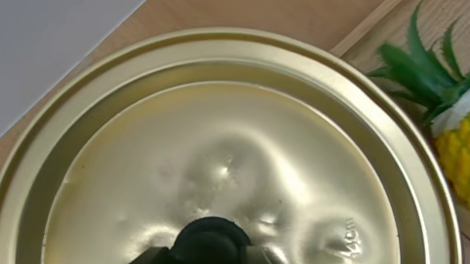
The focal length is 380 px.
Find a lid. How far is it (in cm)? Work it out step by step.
Location: (249, 128)
Endpoints: (5, 168), (456, 230)
Apparent size = sqrt((456 - 5)**2 + (230 - 168)**2) = 455 px
True size ~ 16.1 cm
Distance = focal length * true size / apparent size = 380 * 16.1 / 455 = 13.4 cm
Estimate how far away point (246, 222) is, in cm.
14.1
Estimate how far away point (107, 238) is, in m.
0.146
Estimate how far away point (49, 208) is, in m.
0.144
